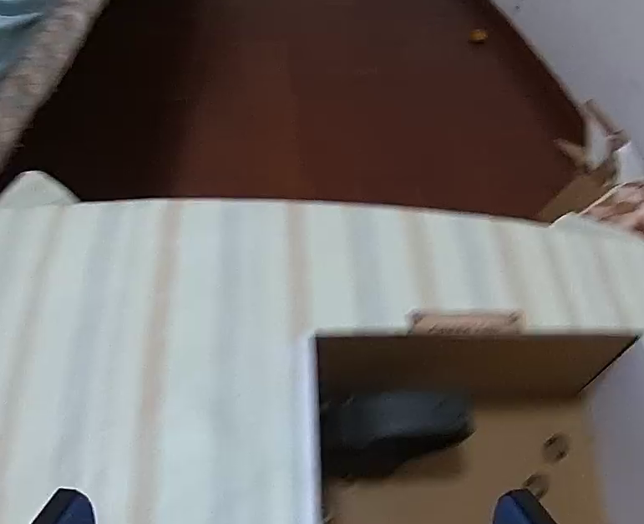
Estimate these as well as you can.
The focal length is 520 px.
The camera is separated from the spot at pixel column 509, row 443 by 255 millimeters.
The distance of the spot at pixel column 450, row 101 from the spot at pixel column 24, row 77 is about 1063 millimeters.
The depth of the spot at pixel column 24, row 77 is 486 millimeters.
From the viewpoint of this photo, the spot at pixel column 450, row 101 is 1287 millimeters away.
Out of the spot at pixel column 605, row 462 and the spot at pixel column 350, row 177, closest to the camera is the spot at pixel column 605, row 462.
